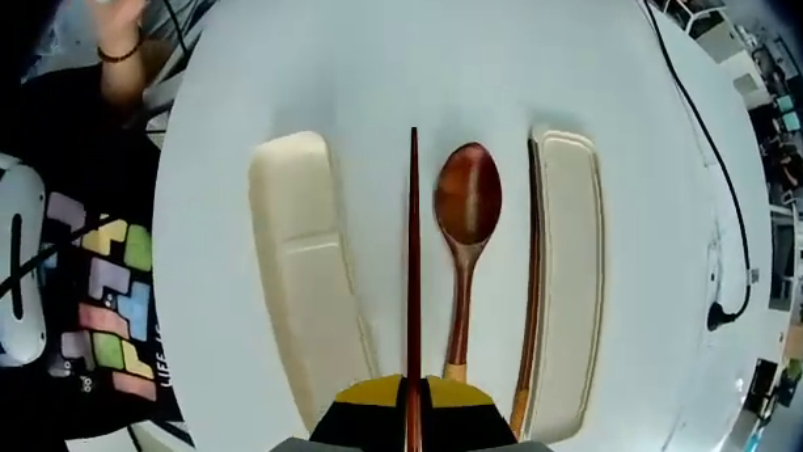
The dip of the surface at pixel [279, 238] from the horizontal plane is 3°.
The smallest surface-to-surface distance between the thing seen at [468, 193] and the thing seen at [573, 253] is 3.3 centimetres.
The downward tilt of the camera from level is 85°.
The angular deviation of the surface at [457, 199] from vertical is 65°.
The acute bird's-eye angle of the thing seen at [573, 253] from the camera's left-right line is 89°.
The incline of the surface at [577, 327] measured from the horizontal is 0°.
